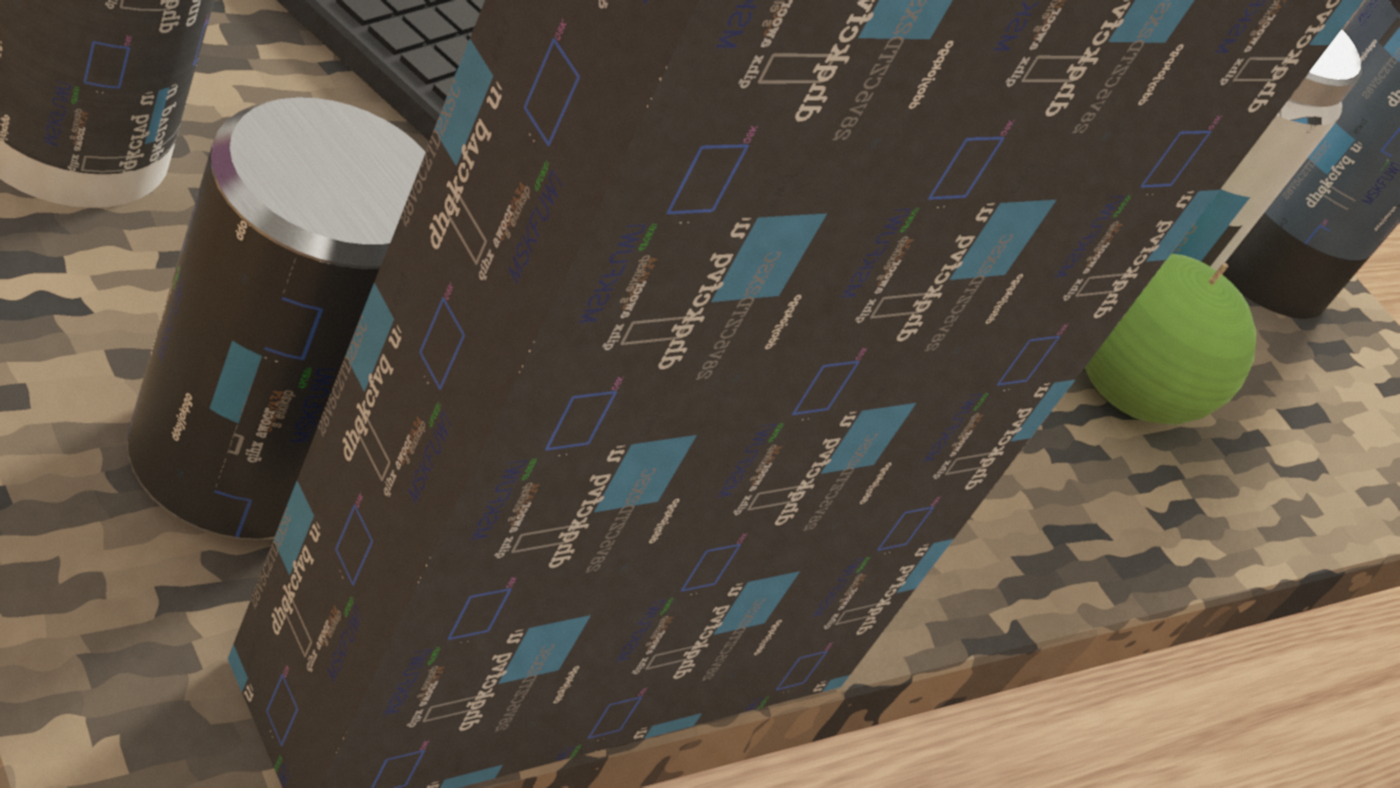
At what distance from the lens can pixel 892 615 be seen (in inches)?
22.99

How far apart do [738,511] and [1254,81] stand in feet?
0.538

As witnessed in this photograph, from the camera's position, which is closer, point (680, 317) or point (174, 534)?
point (680, 317)

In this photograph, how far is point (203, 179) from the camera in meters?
0.492

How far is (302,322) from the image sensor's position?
0.491 m

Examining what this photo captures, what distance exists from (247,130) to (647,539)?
15.3 cm

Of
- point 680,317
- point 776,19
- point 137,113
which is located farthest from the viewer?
point 137,113

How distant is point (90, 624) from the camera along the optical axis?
514mm

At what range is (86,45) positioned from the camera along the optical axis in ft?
1.898

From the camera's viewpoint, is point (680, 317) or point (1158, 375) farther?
point (1158, 375)

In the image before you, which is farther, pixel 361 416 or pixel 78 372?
pixel 78 372

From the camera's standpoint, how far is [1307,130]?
0.757 metres

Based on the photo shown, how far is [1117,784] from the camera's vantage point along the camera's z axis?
77.16 inches

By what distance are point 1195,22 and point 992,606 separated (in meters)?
0.307

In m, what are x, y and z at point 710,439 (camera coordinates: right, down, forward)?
(0.002, 0.011, 0.442)

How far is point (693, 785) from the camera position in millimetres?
1735

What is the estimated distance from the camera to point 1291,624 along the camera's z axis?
2.271 m

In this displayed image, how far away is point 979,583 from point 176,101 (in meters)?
0.326

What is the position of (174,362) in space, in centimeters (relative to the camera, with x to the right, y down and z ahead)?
(-14.6, -0.9, 51.7)

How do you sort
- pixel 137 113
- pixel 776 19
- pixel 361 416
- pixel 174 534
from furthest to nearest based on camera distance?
pixel 137 113, pixel 174 534, pixel 361 416, pixel 776 19

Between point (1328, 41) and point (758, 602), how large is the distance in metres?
0.213

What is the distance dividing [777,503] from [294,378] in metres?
0.136

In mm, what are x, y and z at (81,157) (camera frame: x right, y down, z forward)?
(-202, -77, 609)
